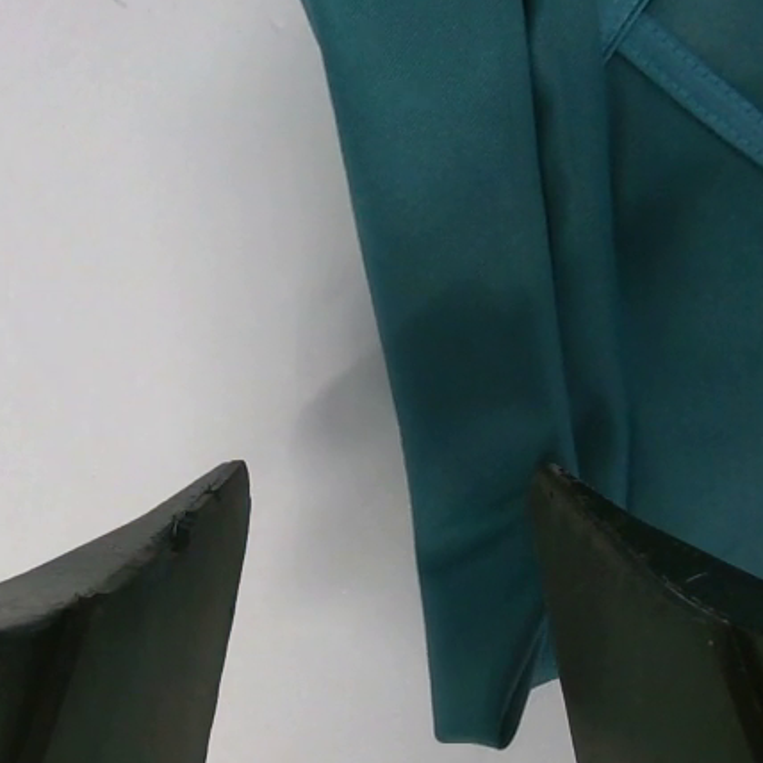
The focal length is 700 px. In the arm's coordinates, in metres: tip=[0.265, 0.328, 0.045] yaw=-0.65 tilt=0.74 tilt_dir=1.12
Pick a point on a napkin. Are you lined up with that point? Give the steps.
Napkin: at (706, 289)
Going straight down, the gripper lands at: (409, 447)
Offset right in the image: about 0.068 m
Offset up in the image: about 0.039 m
Image right, in the arm's axes = (cos(yaw), sin(yaw)) = (cos(-0.65), sin(-0.65)) = (0.796, -0.605)
Image up, in the arm's axes = (-sin(yaw), cos(yaw)) = (0.605, 0.796)
Move = offset right * image right + offset up * image up = 0.068 * (0.796, -0.605) + 0.039 * (0.605, 0.796) = (0.078, -0.010) m
New position = tip + move = (0.265, 0.328) + (0.078, -0.010) = (0.343, 0.318) m
Distance to move = sqrt(0.078^2 + (-0.010)^2) = 0.079 m
Lined up (within 0.02 m)? 0.079 >= 0.02, so no
